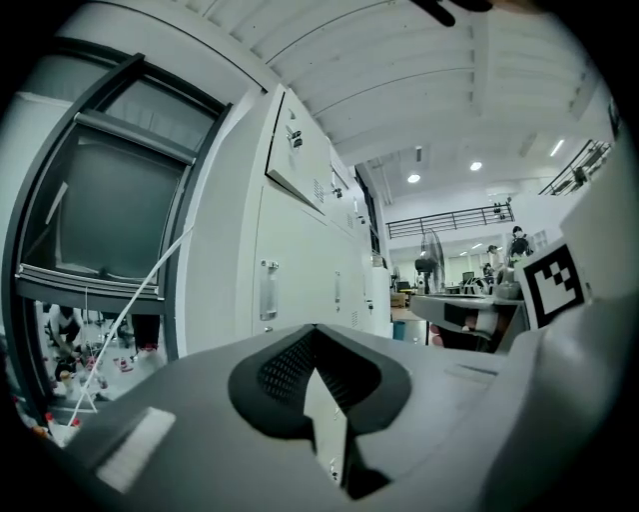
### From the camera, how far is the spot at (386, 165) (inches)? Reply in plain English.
The spot at (386, 165) lies at roughly 170.9 in from the camera.

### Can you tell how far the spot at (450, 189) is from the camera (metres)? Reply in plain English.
From where the picture was taken, the spot at (450, 189) is about 4.363 m away.

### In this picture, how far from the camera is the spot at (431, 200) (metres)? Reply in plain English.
Measured from the camera, the spot at (431, 200) is 4.867 m away.

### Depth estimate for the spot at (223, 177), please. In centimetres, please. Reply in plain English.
The spot at (223, 177) has a depth from the camera of 36.9 cm.

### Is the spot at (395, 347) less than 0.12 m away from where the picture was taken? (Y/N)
Y

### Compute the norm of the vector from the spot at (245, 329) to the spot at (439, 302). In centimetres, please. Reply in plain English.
As the crow flies, the spot at (245, 329) to the spot at (439, 302) is 26.7 cm.

